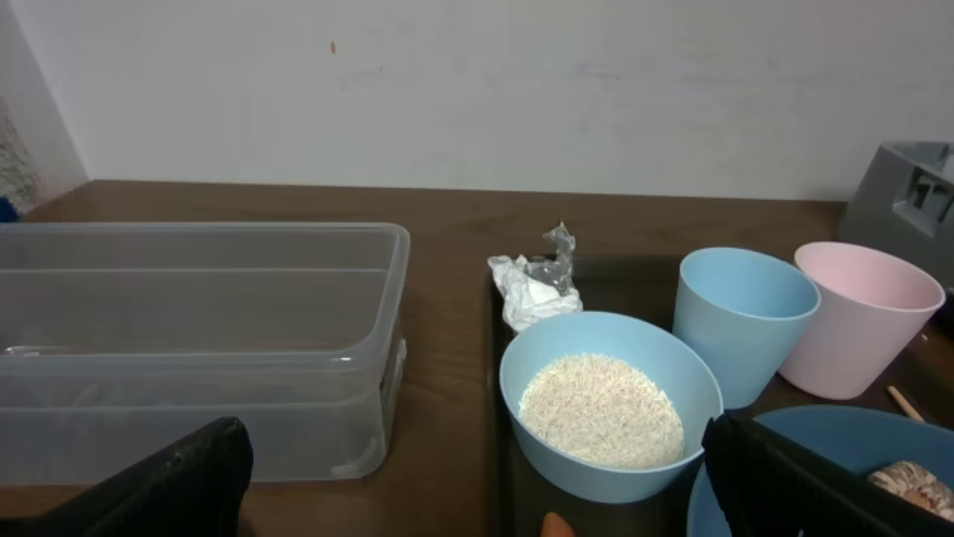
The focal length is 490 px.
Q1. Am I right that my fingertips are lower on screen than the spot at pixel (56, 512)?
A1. no

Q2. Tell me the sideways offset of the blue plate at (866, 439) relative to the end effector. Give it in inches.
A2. 7.8 to the right

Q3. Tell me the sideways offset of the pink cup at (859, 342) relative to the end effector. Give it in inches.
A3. 8.6 to the right

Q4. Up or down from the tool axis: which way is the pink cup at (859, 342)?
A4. down

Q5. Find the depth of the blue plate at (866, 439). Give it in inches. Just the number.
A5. 9.7

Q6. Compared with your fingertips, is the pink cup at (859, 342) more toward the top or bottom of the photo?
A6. top

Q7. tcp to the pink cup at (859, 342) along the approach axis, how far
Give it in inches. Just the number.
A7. 6.3

